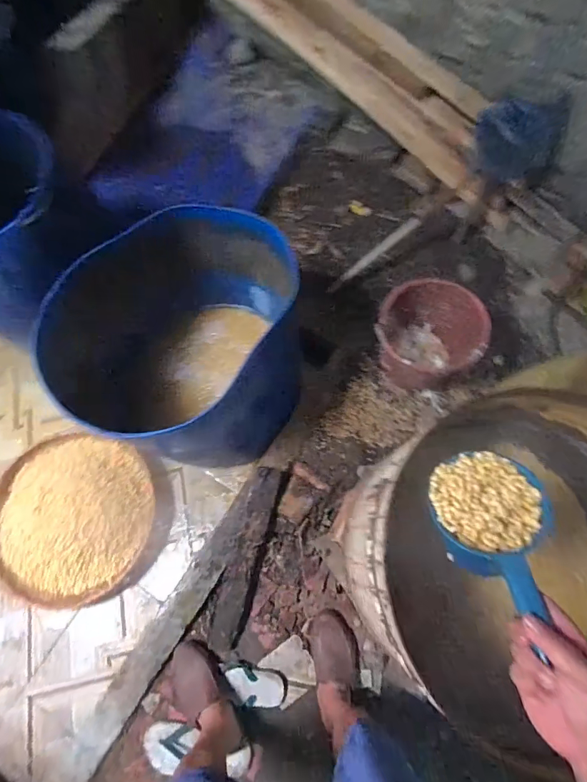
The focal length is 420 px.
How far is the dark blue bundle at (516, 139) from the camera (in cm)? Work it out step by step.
Endpoints: (474, 129), (566, 129)
True size ~ 29.7 cm
Size in pixels = 566 - 474 = 92 px
Distance = focal length * true size / size in pixels = 420 * 29.7 / 92 = 135.6 cm
